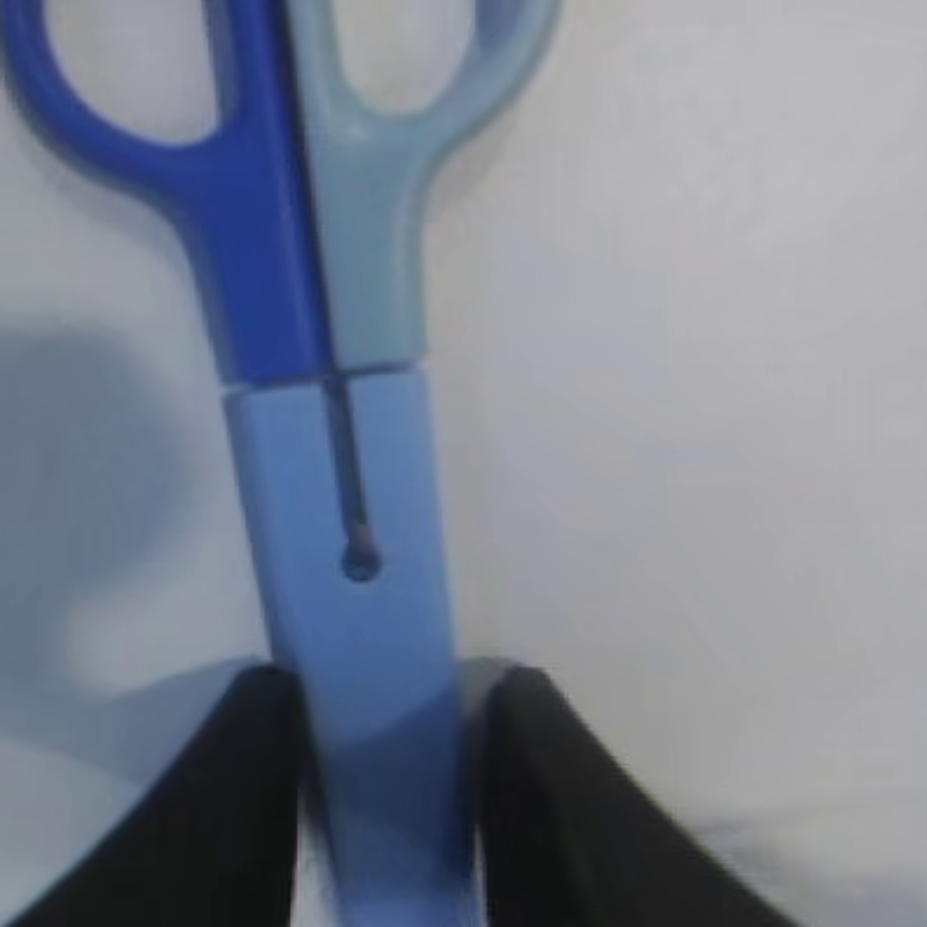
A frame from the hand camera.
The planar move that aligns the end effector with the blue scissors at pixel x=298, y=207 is 0.9 centimetres left and 5.6 centimetres up.
